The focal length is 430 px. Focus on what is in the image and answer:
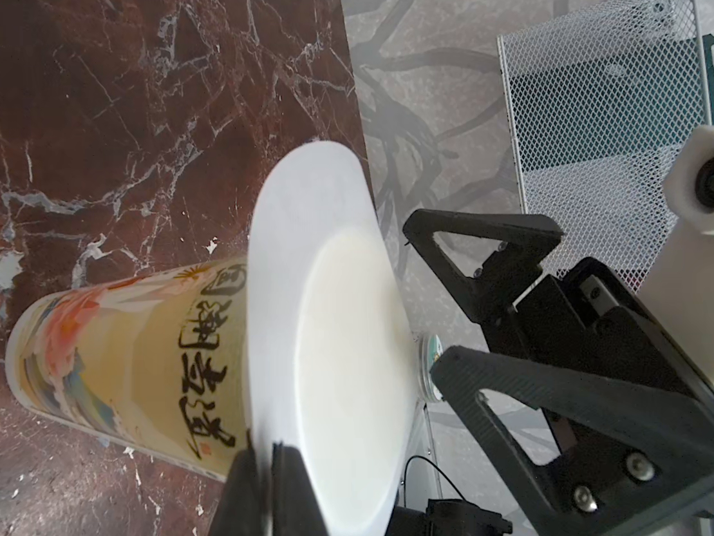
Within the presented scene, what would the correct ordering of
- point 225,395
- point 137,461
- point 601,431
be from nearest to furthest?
point 225,395 < point 601,431 < point 137,461

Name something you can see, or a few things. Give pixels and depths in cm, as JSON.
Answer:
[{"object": "leak-proof paper", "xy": [322, 307], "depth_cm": 12.3}]

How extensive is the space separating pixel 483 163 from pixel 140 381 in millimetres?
657

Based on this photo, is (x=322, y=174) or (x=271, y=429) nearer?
(x=271, y=429)

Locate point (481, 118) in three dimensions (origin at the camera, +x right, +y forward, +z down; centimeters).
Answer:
(18.1, 69.4, -21.4)

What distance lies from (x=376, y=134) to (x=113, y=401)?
2.184 ft

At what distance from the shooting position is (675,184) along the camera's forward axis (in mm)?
197

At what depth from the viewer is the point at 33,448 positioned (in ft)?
0.64

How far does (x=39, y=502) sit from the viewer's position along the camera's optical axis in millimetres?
198

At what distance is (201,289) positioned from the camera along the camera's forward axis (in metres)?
0.14

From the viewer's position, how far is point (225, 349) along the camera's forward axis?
12.3cm

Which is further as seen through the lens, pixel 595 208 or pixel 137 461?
pixel 595 208

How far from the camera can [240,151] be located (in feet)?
1.23

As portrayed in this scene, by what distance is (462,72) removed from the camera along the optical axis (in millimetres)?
684

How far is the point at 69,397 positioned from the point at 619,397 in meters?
0.20

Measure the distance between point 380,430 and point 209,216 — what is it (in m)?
0.23

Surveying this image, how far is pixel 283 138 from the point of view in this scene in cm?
44.6

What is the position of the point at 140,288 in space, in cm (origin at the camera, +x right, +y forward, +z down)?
(-8.5, 15.8, 0.8)
